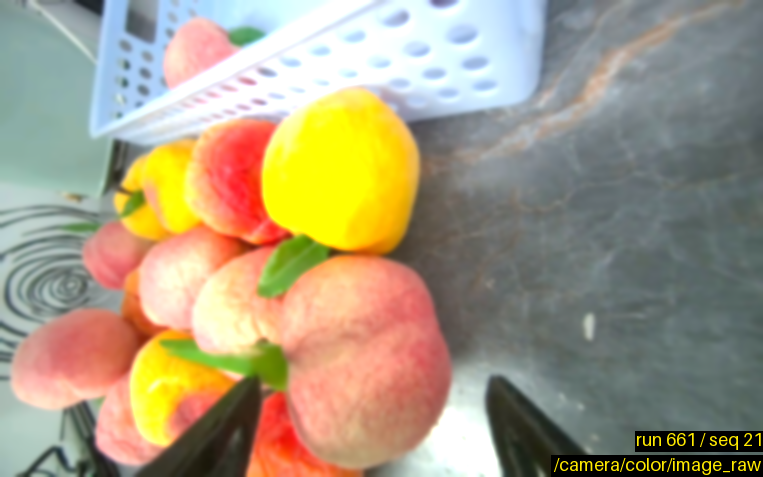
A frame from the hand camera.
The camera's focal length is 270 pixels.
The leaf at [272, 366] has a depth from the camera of 9 cm.
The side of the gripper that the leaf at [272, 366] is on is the left.
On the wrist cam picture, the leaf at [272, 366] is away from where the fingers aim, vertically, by 1 cm up.
